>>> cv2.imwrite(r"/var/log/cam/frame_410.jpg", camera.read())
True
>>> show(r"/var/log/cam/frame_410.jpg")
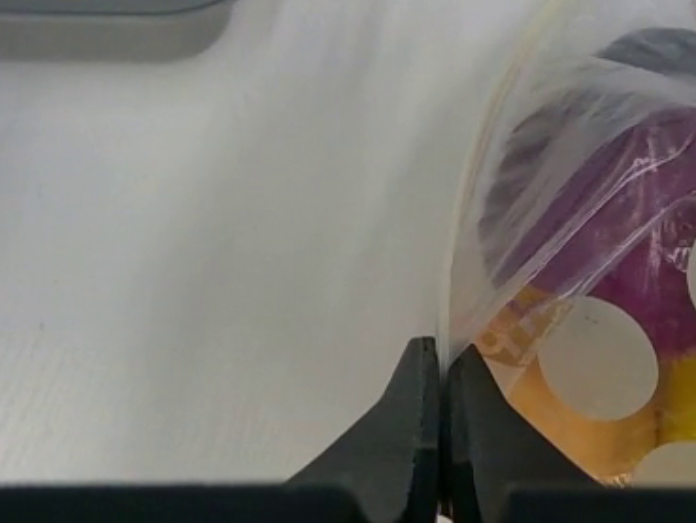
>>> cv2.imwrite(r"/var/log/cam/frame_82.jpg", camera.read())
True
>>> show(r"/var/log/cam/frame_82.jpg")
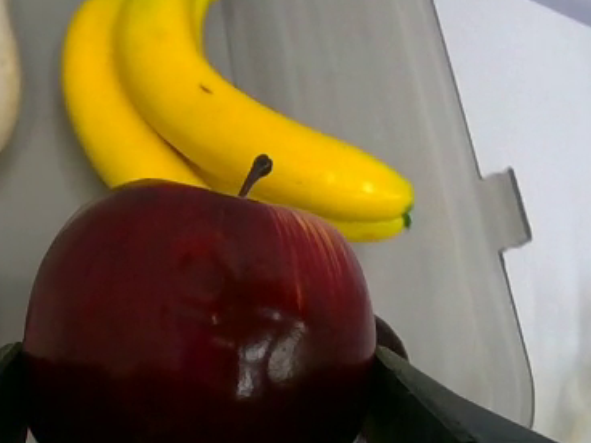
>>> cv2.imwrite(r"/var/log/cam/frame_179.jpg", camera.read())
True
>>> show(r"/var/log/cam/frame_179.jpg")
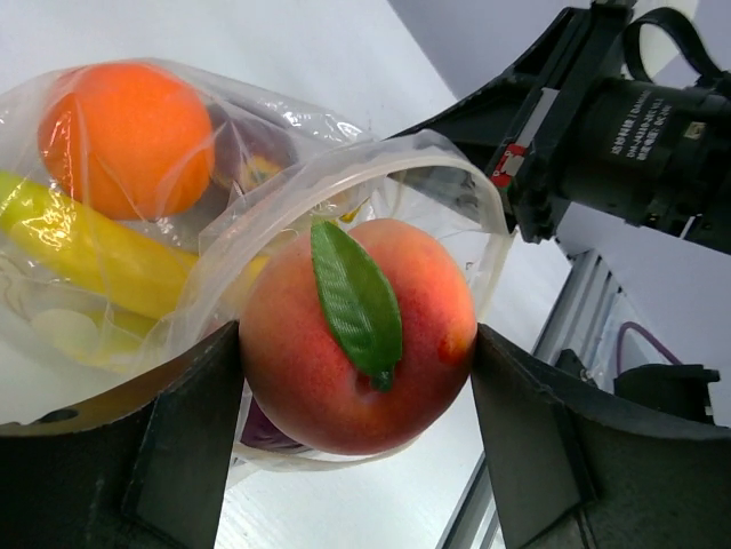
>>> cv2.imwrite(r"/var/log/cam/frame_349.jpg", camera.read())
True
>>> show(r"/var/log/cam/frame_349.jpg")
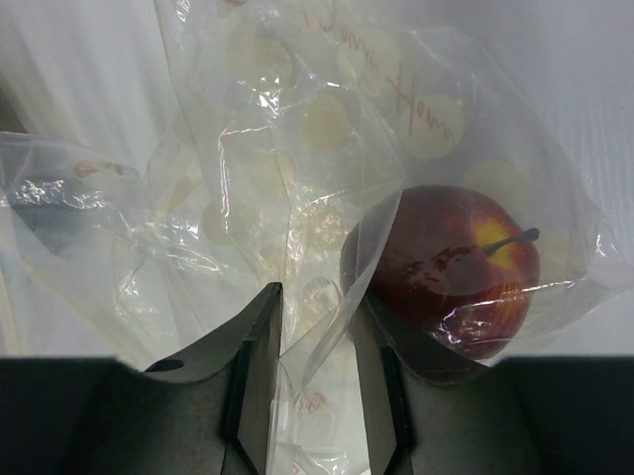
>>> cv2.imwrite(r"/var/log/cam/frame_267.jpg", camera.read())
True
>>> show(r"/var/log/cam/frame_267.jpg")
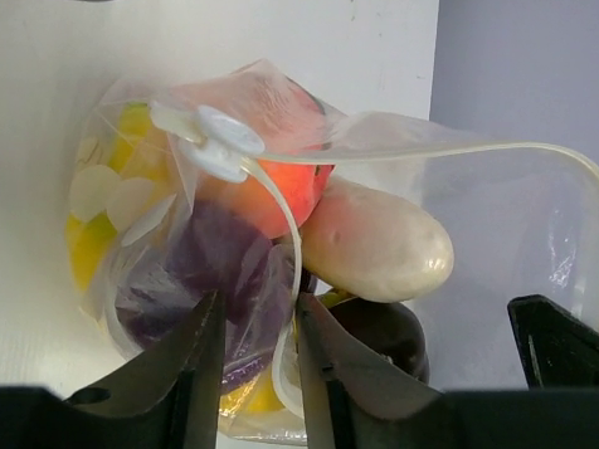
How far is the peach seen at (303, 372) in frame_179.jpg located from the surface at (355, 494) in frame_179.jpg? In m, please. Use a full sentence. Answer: The peach seen at (303, 372) in frame_179.jpg and the surface at (355, 494) in frame_179.jpg sit about 0.234 m from each other.
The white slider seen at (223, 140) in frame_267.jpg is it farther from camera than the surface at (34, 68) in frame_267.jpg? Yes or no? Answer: no
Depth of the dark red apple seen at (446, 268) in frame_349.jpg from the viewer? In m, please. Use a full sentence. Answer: The dark red apple seen at (446, 268) in frame_349.jpg is at a depth of 0.160 m.
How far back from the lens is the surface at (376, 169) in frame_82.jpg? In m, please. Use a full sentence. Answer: The surface at (376, 169) in frame_82.jpg appears at a camera distance of 0.253 m.
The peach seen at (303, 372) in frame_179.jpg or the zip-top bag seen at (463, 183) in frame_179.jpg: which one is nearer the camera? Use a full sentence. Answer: The peach seen at (303, 372) in frame_179.jpg and the zip-top bag seen at (463, 183) in frame_179.jpg differ in depth, and the closer of them is the peach.
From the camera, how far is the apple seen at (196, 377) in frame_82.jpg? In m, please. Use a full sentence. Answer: The estimated depth of the apple seen at (196, 377) in frame_82.jpg from the camera is 0.102 m.
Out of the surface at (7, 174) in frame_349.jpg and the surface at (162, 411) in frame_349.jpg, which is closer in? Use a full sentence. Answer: In the depth comparison of the surface at (7, 174) in frame_349.jpg and the surface at (162, 411) in frame_349.jpg, the closer one is the surface at (162, 411) in frame_349.jpg.
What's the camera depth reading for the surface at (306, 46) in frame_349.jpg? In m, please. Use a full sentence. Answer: The surface at (306, 46) in frame_349.jpg lies at roughly 0.206 m from the camera.
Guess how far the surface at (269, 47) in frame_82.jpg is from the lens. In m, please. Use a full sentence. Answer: In camera coordinates, the surface at (269, 47) in frame_82.jpg has a depth of 0.390 m.
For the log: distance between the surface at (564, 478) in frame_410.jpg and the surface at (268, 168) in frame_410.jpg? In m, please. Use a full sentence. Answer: The segment joining the surface at (564, 478) in frame_410.jpg and the surface at (268, 168) in frame_410.jpg has a length of 0.238 m.
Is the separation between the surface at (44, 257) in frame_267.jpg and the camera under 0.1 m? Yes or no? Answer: no
